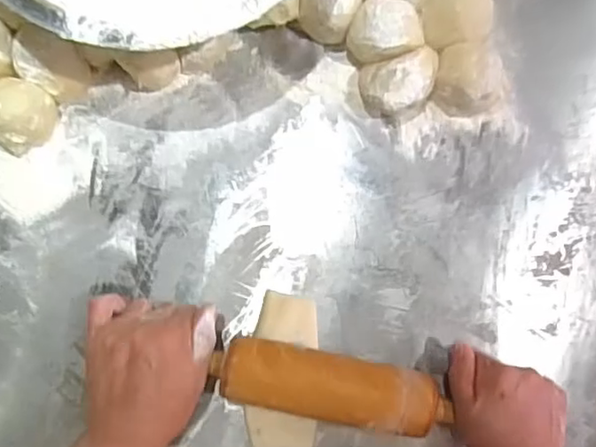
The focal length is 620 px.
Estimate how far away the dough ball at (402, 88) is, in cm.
50.3
